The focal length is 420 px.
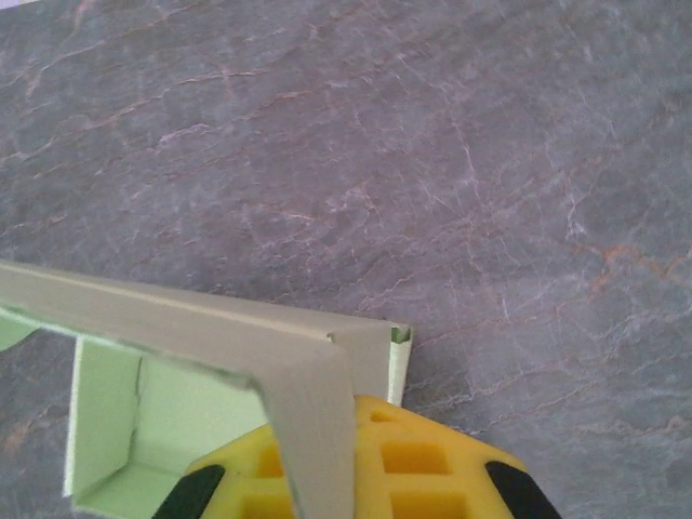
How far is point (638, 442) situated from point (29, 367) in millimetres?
346

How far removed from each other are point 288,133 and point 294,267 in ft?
0.292

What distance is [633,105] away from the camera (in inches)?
9.12

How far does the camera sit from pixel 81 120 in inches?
12.23

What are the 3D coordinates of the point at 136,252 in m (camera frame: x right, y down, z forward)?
(-0.138, -0.002, 0.272)

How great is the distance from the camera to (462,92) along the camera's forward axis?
254 millimetres

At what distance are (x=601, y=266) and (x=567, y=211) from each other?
3.3 centimetres

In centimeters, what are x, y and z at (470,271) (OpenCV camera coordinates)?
(6.5, 0.9, 22.7)

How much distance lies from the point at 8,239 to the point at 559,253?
0.361m

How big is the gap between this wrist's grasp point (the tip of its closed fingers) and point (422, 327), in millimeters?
137

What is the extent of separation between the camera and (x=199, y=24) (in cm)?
31.0

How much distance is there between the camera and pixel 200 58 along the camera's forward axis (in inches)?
11.88

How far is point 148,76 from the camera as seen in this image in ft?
1.010

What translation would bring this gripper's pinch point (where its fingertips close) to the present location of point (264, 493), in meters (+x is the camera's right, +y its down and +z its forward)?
(-0.012, -0.002, -0.034)

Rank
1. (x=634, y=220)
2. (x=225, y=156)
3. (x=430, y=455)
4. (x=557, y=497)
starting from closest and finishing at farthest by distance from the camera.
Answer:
(x=430, y=455), (x=557, y=497), (x=634, y=220), (x=225, y=156)

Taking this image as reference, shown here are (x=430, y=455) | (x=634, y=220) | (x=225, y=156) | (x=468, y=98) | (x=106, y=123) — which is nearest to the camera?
(x=430, y=455)

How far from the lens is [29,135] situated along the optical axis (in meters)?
0.317

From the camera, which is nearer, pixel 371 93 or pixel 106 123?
pixel 371 93

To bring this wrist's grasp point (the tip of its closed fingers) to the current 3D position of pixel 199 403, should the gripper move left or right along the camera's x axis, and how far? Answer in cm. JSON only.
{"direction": "left", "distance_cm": 7.6}

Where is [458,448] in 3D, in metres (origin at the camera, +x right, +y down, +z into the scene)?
(0.018, 0.031, 0.068)

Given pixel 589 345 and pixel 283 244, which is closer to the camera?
pixel 589 345

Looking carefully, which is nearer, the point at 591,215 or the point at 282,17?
the point at 591,215

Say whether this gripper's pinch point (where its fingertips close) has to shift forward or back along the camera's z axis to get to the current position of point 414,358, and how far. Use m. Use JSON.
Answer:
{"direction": "forward", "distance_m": 0.129}

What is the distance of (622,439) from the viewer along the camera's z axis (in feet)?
0.639

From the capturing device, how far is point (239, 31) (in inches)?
11.84

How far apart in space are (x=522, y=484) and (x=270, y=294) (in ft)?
0.661

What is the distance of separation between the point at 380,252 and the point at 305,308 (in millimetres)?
53
